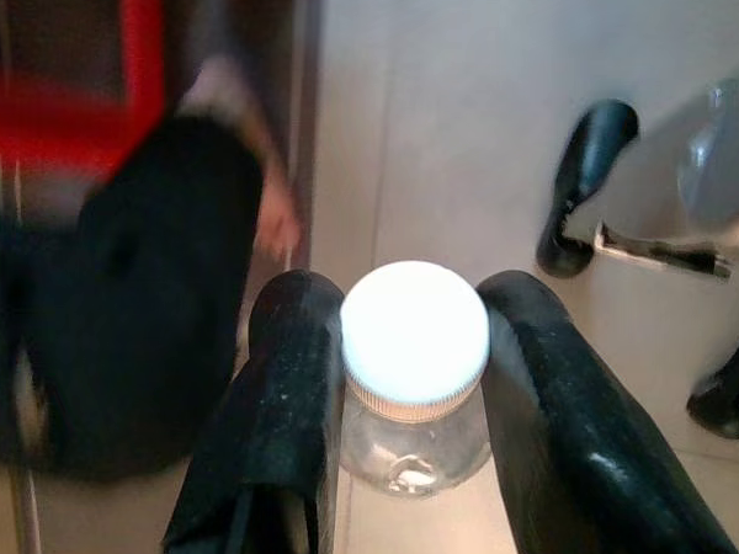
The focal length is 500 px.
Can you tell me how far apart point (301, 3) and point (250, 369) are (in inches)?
24.87

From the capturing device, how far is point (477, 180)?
601 millimetres

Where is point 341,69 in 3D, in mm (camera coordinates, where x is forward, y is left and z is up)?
(602, 34, 254)

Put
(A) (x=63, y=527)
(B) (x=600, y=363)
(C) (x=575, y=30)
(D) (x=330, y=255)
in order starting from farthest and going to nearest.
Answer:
(A) (x=63, y=527) > (D) (x=330, y=255) > (C) (x=575, y=30) > (B) (x=600, y=363)

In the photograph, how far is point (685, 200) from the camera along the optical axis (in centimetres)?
23.9

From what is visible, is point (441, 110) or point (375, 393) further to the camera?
point (441, 110)

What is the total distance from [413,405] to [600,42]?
59.7 cm

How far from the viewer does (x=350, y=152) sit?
0.62 meters

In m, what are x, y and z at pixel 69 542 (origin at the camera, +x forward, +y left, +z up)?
(0.869, 0.526, -0.466)

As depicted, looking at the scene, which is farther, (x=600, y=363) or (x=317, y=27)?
(x=317, y=27)

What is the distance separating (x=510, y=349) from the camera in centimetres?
7.6

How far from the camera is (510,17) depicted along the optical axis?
21.79 inches

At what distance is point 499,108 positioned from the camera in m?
0.58

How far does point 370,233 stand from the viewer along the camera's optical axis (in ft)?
2.11

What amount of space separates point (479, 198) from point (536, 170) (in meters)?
0.07

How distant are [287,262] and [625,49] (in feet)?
1.52

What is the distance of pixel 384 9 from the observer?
57.7 centimetres

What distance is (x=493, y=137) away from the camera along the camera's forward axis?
1.924ft

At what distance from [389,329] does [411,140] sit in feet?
1.81

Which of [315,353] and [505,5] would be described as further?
[505,5]

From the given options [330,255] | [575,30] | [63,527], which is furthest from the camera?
[63,527]

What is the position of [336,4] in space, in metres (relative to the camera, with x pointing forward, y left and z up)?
(0.587, 0.039, 0.327)

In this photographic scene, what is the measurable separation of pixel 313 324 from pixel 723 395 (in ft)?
2.21
